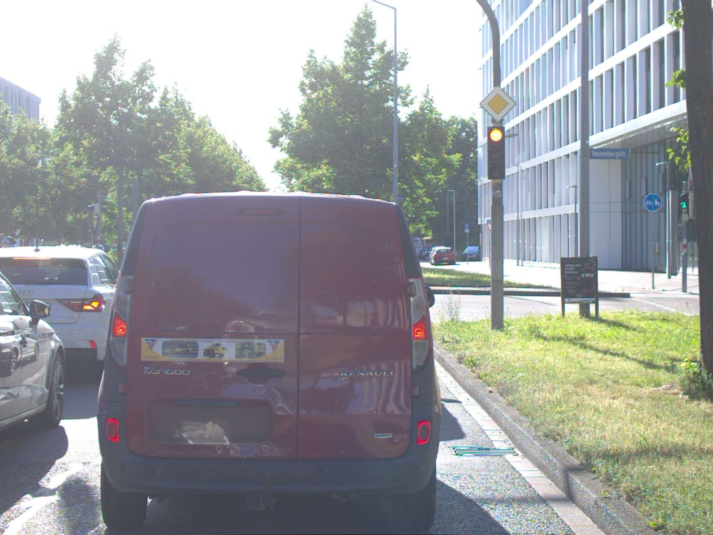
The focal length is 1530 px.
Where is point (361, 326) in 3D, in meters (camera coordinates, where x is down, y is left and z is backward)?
(0.29, -0.02, -7.51)

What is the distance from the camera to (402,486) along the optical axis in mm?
7457

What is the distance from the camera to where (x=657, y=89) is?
67838 mm

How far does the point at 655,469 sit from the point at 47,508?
3.71 metres

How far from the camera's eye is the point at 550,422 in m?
12.0

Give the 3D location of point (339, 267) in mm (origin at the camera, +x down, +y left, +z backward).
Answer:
(2, 81, -7514)

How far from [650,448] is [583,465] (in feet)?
1.86

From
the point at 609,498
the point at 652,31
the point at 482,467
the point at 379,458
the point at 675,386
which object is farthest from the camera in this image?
the point at 652,31

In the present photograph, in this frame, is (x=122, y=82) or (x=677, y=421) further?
(x=122, y=82)

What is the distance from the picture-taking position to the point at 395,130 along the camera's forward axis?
6604cm

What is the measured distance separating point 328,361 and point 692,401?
22.3ft

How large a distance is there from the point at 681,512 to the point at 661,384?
7.42m

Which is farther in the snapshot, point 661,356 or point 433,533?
point 661,356

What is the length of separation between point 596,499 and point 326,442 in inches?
81.4

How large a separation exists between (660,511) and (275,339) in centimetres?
234

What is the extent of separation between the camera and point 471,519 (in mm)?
8691

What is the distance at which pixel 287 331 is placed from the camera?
7.46 m

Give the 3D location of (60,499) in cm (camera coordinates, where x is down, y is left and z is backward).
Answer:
(137, 176, -907)

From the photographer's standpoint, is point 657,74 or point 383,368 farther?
point 657,74

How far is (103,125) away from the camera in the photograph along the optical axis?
2690 inches

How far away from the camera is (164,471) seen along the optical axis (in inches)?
291

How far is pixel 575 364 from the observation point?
17.2m

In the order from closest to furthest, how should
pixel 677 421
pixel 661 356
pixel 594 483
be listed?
pixel 594 483, pixel 677 421, pixel 661 356
